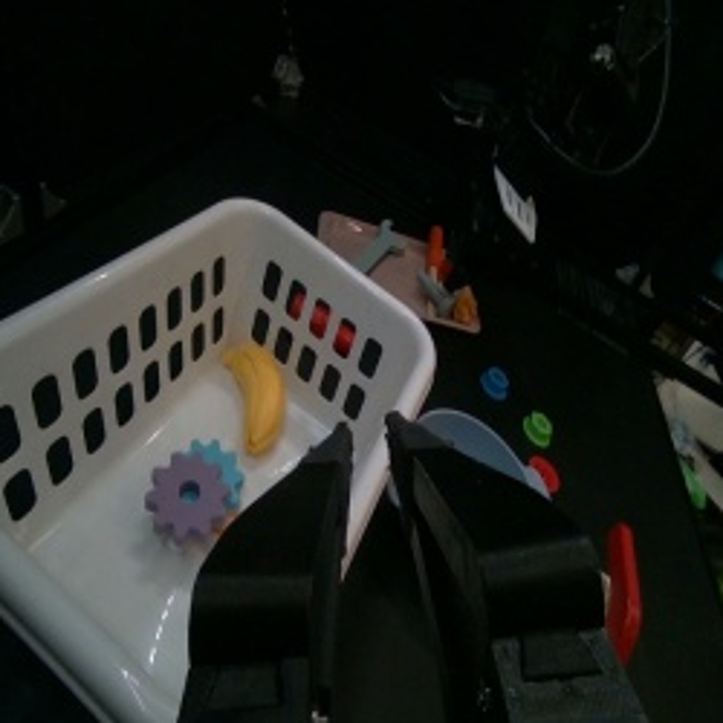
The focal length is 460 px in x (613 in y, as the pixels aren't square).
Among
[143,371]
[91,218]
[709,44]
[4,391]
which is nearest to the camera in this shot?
[4,391]

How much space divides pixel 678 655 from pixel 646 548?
0.282ft

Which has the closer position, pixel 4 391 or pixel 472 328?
pixel 4 391

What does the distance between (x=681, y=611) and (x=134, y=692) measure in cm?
49.6

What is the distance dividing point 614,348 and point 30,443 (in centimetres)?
73.5

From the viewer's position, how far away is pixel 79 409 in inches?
11.51

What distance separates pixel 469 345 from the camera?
1.897 ft

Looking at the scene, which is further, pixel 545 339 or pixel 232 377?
pixel 545 339

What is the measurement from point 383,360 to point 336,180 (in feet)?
1.396

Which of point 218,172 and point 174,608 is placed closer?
point 174,608

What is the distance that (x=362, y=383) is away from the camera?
1.283 ft

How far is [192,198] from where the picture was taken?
57.6cm

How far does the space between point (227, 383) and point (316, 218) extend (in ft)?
0.963

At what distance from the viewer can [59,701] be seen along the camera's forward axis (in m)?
0.253

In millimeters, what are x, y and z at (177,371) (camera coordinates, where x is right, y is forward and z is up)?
(-157, 388, -7)

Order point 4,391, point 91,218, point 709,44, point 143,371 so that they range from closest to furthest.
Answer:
point 4,391
point 143,371
point 91,218
point 709,44

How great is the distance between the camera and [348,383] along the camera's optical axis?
0.401 metres

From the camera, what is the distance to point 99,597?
285mm

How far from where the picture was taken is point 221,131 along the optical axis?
694 mm

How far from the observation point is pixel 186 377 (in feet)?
1.277

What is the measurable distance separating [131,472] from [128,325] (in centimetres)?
8.9

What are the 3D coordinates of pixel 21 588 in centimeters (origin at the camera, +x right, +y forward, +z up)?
(-13.3, 17.5, -6.7)

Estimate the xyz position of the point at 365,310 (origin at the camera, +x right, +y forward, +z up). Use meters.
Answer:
(0.004, 0.371, 0.031)
